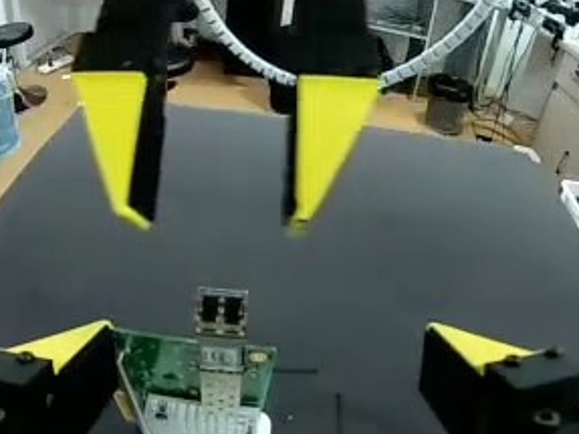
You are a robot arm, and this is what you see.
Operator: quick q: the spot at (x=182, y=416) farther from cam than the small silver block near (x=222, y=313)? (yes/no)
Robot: yes
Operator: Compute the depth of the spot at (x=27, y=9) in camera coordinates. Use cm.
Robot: 217.0 centimetres
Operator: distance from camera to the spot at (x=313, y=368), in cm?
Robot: 29.8 centimetres
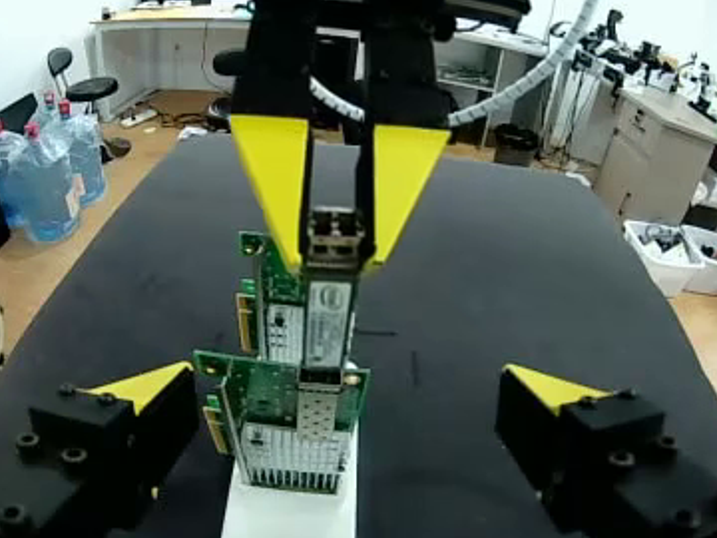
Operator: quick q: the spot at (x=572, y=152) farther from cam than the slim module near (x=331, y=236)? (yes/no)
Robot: yes
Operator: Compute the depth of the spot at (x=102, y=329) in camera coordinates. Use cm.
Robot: 31.6 centimetres
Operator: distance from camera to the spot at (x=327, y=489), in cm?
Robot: 22.8 centimetres
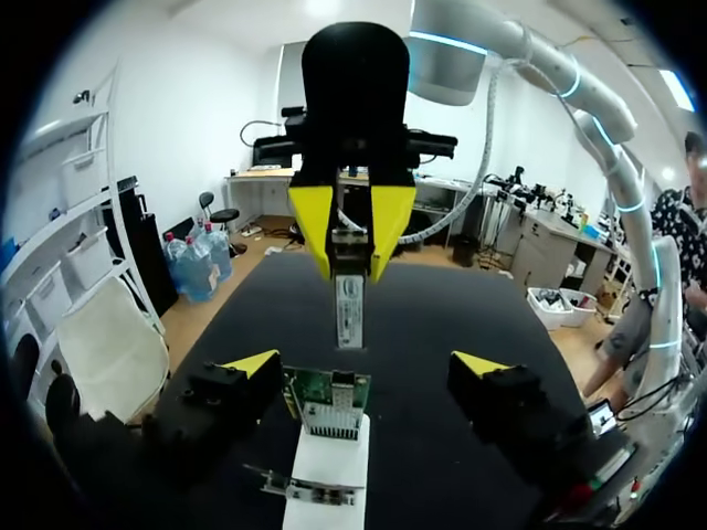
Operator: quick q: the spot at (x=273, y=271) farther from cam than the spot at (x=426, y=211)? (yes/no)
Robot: no
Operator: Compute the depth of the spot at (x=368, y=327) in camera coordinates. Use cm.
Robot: 39.2 centimetres
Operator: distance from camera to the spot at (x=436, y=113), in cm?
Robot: 221.6 centimetres
